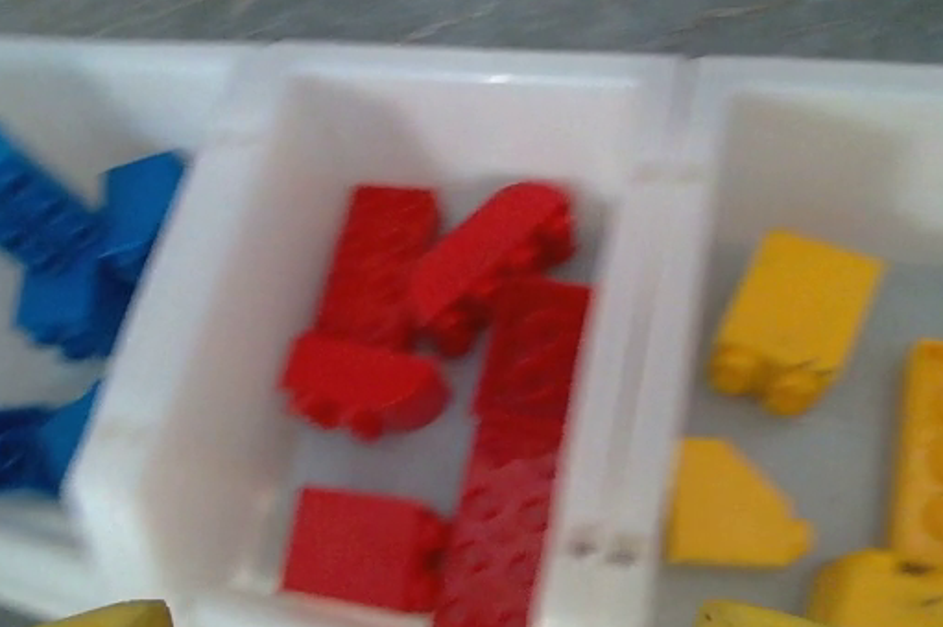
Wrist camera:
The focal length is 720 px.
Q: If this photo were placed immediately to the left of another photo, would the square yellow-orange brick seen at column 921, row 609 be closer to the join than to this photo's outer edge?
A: yes
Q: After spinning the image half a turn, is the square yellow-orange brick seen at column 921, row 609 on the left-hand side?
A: yes
